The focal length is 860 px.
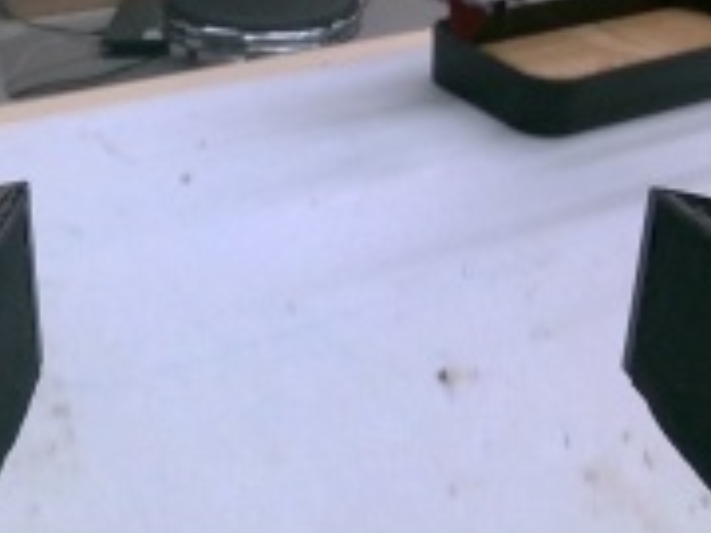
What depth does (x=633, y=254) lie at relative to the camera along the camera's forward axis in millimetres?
335

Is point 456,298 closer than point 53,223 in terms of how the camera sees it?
Yes

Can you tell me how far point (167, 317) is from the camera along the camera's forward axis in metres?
0.287

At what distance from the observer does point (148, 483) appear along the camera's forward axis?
22.8 centimetres

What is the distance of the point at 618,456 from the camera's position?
0.248 meters

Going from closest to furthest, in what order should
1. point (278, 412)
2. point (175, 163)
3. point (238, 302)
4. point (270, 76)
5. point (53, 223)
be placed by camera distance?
point (278, 412), point (238, 302), point (53, 223), point (175, 163), point (270, 76)

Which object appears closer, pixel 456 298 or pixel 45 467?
pixel 45 467

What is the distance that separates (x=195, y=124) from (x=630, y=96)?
209 mm

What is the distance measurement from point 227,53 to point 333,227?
0.926m

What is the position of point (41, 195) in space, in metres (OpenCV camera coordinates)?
(-0.133, -0.030, 0.349)

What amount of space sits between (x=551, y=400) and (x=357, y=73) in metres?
0.261

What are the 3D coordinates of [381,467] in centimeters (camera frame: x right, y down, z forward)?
(0.6, 5.4, 23.8)

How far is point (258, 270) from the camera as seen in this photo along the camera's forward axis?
1.023 ft

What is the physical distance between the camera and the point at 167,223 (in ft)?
1.103

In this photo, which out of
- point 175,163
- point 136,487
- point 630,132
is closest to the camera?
point 136,487

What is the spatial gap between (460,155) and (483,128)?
1.38 inches

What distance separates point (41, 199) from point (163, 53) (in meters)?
2.013

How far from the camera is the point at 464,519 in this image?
227 millimetres

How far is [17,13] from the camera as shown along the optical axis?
244.6 centimetres

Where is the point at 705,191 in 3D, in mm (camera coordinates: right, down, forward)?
(144, -32, 377)

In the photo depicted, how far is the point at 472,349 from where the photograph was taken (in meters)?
0.282

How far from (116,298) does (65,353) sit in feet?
0.104

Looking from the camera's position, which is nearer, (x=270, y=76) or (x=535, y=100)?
(x=535, y=100)
